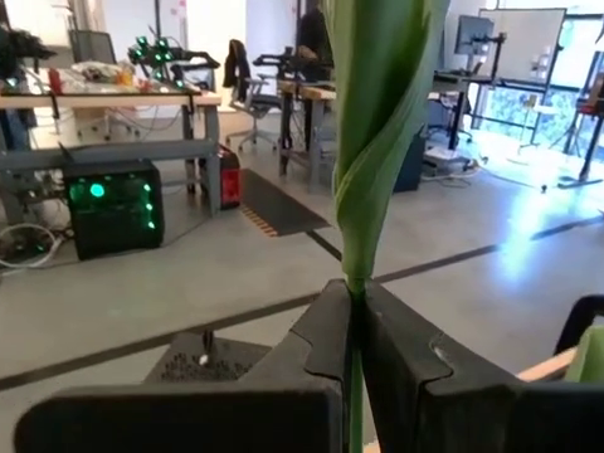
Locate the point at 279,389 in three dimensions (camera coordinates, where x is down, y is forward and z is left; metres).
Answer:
(0.014, 0.035, 0.002)

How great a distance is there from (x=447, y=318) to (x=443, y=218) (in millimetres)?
1272

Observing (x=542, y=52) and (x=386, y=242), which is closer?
(x=386, y=242)

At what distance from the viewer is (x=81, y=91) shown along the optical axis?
7.857 ft

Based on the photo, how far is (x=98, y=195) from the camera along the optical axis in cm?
239.3

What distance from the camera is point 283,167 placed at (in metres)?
3.747

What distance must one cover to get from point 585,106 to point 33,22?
488.5cm

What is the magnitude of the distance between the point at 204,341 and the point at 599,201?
12.732 ft

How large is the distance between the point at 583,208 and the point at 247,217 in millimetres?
2822

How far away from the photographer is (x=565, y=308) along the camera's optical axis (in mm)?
2060

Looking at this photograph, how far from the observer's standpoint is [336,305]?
87 millimetres

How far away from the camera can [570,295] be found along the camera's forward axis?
2183 mm

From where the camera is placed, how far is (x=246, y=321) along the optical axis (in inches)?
75.62

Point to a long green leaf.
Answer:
[370,126]

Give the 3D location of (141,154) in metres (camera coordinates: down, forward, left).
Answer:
(-0.453, 2.589, 1.003)

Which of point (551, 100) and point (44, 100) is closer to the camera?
point (44, 100)

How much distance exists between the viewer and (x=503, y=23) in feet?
14.475

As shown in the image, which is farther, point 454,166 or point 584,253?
point 454,166
